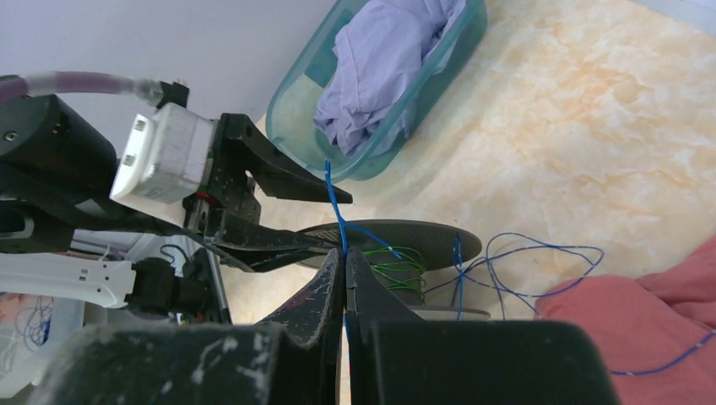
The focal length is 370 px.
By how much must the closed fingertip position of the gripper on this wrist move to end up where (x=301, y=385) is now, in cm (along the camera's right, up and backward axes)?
(-0.3, -0.2, 10.4)

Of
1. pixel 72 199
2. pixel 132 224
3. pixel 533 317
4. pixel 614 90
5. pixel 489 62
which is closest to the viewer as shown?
pixel 72 199

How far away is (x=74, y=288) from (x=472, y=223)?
0.53 metres

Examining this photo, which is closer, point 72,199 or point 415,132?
point 72,199

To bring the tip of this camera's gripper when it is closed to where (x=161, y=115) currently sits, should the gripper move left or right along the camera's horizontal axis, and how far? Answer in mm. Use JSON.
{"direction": "left", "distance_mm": 92}

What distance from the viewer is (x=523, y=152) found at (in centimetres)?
42.1

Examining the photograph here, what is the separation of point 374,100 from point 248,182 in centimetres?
25.6

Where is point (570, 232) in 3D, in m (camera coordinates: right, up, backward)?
(0.214, -0.028, -0.366)

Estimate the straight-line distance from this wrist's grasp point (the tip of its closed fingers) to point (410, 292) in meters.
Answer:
0.19

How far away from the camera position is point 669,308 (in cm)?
26.5

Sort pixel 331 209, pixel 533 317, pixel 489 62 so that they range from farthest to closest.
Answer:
pixel 331 209 > pixel 489 62 > pixel 533 317

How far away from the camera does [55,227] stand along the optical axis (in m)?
0.26

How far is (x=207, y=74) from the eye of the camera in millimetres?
704

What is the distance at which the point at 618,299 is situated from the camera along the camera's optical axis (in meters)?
0.28

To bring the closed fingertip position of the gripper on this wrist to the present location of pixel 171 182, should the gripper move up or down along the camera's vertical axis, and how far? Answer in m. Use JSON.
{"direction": "up", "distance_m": 0.032}

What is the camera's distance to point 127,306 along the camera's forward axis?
54.4cm

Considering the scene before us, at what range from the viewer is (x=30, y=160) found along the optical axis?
0.629 feet

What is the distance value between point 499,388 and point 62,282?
23.90 inches

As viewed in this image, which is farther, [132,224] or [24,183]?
[132,224]

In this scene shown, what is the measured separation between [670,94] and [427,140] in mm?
258

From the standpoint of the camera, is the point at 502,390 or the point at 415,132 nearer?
the point at 502,390

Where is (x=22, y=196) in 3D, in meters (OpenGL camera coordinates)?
(-0.197, 0.005, -0.211)

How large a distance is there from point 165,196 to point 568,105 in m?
0.41

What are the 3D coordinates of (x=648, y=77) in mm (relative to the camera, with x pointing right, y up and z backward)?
(297, 131, -370)

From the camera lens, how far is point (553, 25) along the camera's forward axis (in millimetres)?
447

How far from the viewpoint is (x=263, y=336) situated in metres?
0.03

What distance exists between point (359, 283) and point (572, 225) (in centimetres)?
34.2
